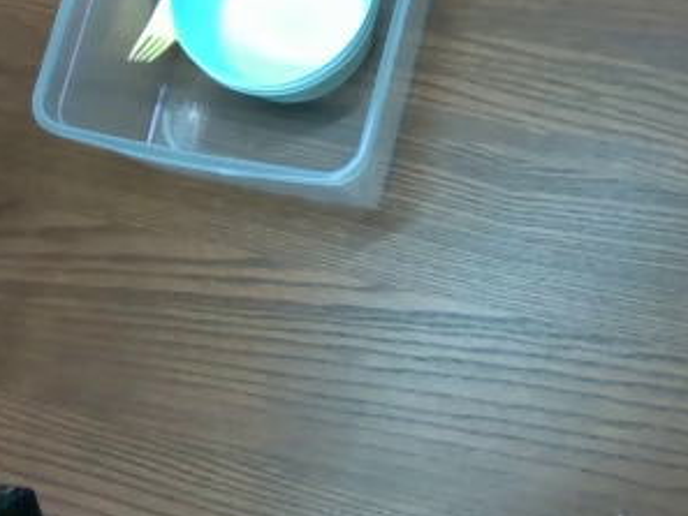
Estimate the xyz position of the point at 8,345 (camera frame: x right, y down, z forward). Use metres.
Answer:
(-0.214, 0.056, 0.493)

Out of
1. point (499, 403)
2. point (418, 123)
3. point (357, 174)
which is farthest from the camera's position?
point (418, 123)

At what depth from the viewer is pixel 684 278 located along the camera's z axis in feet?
1.318

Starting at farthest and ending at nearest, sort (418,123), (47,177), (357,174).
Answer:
(47,177), (418,123), (357,174)

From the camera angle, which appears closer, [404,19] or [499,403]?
[404,19]

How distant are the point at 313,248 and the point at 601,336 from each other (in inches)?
6.84

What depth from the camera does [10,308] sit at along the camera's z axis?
0.497 meters

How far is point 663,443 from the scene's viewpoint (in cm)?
39.0

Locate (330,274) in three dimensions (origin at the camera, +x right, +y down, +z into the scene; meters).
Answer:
(-0.007, 0.010, 0.450)

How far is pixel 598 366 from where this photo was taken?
404 mm

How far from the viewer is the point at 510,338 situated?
418 mm

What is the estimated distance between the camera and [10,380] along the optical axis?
488 mm

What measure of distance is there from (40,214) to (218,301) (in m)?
0.141

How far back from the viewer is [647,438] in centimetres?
39.2

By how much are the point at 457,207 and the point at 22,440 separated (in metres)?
0.305

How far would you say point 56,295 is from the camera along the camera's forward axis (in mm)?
491

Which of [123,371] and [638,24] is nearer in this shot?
[638,24]

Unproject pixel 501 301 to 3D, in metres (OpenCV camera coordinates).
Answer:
(0.090, 0.025, 0.423)

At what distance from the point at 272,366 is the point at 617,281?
0.671 feet

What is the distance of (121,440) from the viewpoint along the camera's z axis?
1.519ft

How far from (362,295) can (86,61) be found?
205mm

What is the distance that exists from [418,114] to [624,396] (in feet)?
0.664

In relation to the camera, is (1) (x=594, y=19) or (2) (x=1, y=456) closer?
(1) (x=594, y=19)
